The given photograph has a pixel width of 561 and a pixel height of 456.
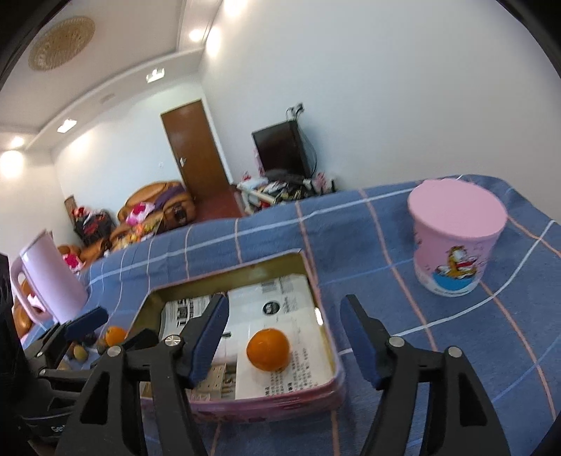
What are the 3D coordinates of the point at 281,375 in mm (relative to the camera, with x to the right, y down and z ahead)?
(-1, 108, 150)

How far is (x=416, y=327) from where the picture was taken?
148 mm

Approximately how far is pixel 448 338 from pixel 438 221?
99 mm

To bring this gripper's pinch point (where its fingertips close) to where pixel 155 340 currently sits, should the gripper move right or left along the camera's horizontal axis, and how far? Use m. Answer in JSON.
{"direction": "left", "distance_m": 0.085}

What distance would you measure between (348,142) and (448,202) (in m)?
1.168

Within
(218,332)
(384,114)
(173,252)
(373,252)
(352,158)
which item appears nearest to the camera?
(218,332)

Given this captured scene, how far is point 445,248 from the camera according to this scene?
136 millimetres

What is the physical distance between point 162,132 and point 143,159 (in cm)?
64.5

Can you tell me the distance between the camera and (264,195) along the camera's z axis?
1.779 meters

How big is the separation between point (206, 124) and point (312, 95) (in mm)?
3345

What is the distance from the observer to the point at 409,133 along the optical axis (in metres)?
0.766

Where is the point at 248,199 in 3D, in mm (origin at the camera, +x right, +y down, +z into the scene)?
(-380, -465, 2328)

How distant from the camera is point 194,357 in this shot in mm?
65

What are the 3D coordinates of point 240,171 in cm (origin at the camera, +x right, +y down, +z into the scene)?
(-72.0, -118.4, 347.3)

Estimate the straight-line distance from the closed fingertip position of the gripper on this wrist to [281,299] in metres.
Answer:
0.104

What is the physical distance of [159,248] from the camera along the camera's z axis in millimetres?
324

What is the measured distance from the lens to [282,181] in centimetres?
179.1

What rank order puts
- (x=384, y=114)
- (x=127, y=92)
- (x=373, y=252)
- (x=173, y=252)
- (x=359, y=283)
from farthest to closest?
(x=127, y=92)
(x=384, y=114)
(x=173, y=252)
(x=373, y=252)
(x=359, y=283)

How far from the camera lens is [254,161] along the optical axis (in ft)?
8.821

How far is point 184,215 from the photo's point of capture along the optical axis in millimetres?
3067

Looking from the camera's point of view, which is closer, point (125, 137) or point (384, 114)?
point (384, 114)

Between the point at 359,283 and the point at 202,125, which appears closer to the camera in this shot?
the point at 359,283

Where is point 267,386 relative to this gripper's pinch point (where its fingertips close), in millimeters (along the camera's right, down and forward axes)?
(-13, 79, 16)

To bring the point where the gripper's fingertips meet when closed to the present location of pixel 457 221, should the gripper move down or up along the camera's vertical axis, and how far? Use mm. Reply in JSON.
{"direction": "up", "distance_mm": 53}

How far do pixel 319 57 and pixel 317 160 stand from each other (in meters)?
0.774

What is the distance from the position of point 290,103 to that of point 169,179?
3.216m
